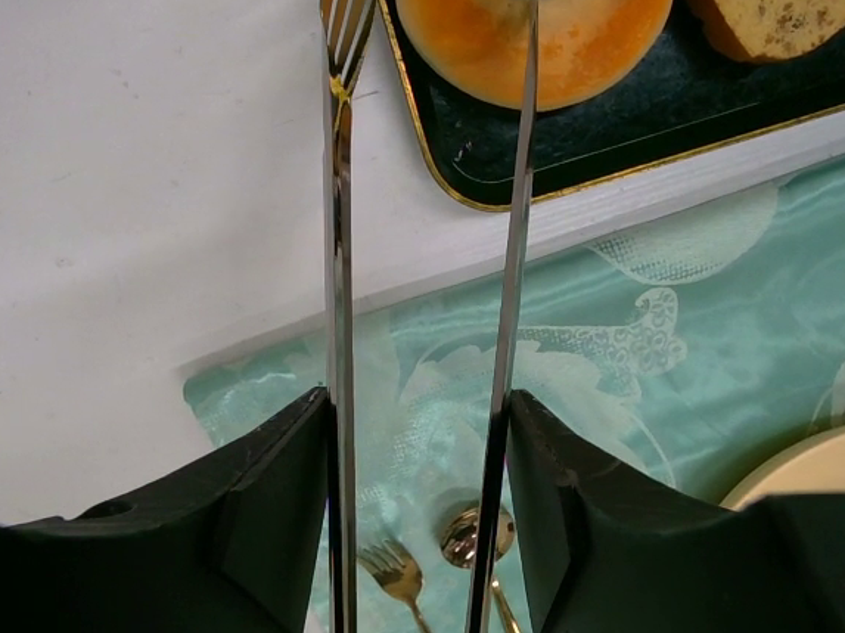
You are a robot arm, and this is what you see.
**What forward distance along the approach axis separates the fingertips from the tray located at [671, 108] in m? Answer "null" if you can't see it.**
0.146 m

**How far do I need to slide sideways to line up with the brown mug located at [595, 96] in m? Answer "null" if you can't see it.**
null

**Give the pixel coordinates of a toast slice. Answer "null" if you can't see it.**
[774, 12]

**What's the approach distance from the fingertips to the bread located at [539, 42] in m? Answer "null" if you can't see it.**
0.120 m

